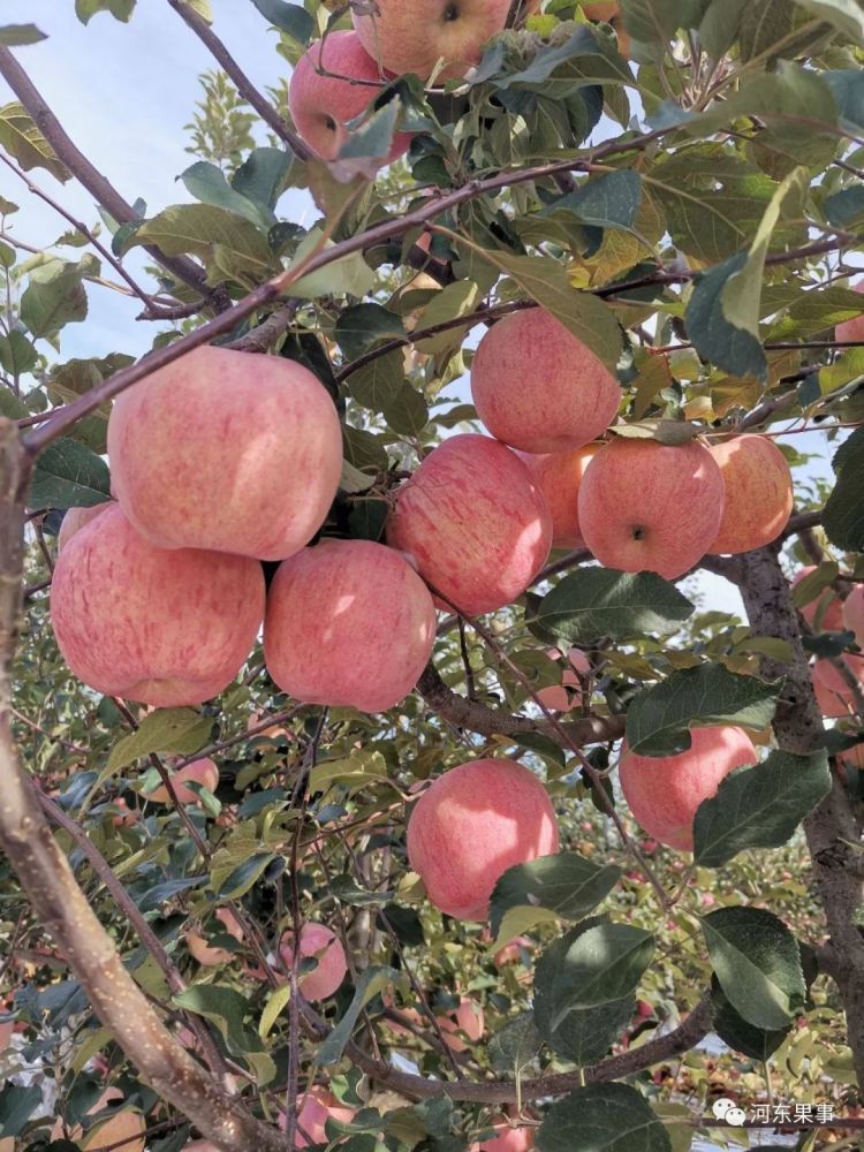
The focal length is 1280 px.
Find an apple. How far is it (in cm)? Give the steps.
Position in the image: (226, 454)
Endpoints: (108, 447), (341, 461)
Size in the image = sqrt((341 - 108)^2 + (461 - 447)^2) = 233 px
Actual size ≈ 8.5 cm
Distance from the camera = focal length * actual size / size in the image = 1280 * 8.5 / 233 = 46.7 cm
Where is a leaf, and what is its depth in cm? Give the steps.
Position in the image: (611, 606)
Endpoints: (527, 616), (690, 603)
Size in the image = sqrt((690 - 527)^2 + (616 - 603)^2) = 164 px
Actual size ≈ 7.7 cm
Distance from the camera = focal length * actual size / size in the image = 1280 * 7.7 / 164 = 60.1 cm
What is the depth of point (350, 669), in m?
0.532
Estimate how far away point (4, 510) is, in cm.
35.3
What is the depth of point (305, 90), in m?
0.690
